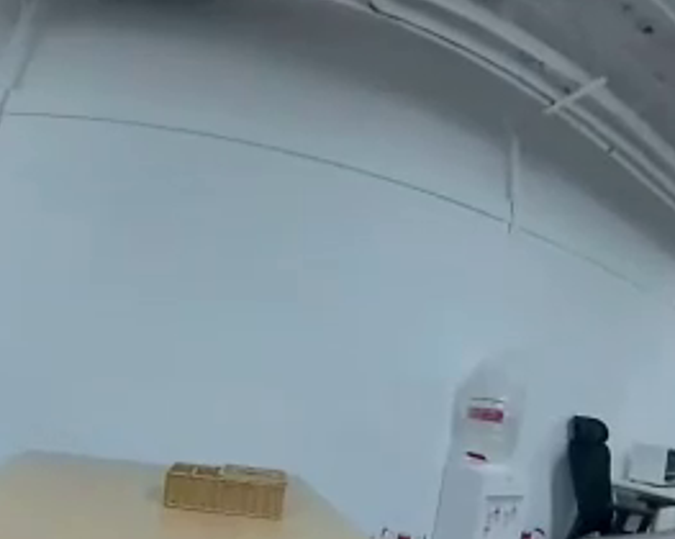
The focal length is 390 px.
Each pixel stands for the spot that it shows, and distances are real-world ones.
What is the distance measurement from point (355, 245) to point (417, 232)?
0.357 metres

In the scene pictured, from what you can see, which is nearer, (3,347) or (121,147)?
(3,347)

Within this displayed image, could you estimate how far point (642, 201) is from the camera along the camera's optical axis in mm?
2962

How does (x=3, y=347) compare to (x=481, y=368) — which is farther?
(x=481, y=368)

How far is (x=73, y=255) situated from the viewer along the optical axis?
146.6cm

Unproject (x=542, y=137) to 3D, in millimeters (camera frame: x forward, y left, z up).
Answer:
(2623, -1397, 957)

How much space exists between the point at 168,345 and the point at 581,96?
2.452m

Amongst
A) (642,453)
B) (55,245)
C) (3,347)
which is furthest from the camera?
(642,453)

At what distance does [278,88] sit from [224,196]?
68.7cm

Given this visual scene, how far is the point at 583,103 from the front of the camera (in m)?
2.109

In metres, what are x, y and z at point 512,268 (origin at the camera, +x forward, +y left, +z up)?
(2.206, -1.000, 0.037)

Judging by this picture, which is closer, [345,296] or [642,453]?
[345,296]

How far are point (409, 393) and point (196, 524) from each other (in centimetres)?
126.1

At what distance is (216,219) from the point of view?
67.36 inches

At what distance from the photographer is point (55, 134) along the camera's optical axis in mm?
1585

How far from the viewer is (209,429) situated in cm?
144.5

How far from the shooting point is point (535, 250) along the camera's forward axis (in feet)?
7.574

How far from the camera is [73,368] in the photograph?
4.387 ft

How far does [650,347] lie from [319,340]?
104.95 inches

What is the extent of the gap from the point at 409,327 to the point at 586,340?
1.345m

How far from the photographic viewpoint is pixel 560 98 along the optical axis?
2.077 m

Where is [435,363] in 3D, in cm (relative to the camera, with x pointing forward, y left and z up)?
(187.3, -49.1, -45.0)

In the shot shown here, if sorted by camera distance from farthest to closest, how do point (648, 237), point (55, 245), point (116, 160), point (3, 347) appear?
point (648, 237)
point (116, 160)
point (55, 245)
point (3, 347)
